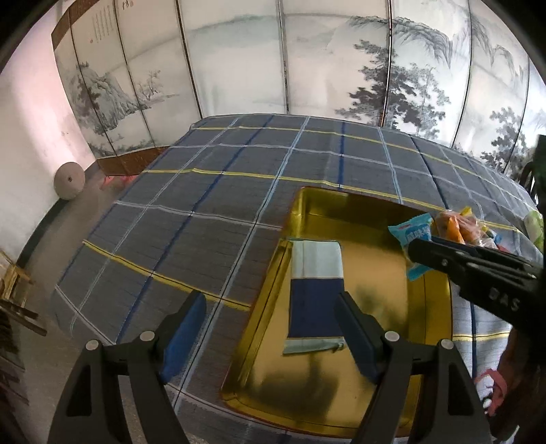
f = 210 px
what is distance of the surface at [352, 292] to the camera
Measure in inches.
About 8.0 inches.
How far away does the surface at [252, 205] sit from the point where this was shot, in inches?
About 11.9 inches.
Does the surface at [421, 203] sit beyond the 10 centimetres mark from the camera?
Yep.
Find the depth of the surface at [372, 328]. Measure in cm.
About 7.7 centimetres.
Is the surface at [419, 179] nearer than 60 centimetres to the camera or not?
Yep.
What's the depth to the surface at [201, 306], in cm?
About 10.4 centimetres.
